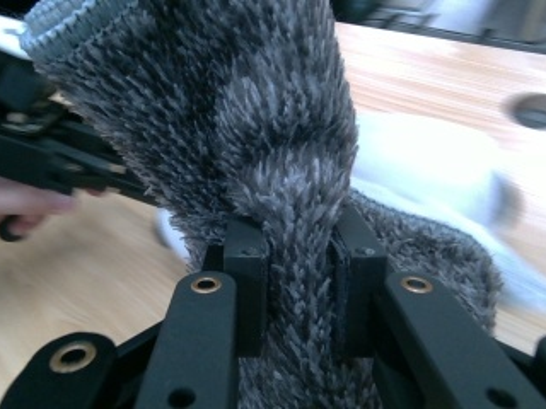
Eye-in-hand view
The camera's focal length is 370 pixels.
<question>Is the point at (294, 144) more in the foreground than the point at (406, 80)? Return a boolean.</question>
<answer>True</answer>
<question>Is the point at (209, 51) more in the foreground than the point at (517, 101)? Return a boolean.</question>
<answer>True</answer>
<question>Is the point at (280, 293) more in the foreground than the point at (497, 138)? Return a boolean.</question>
<answer>True</answer>
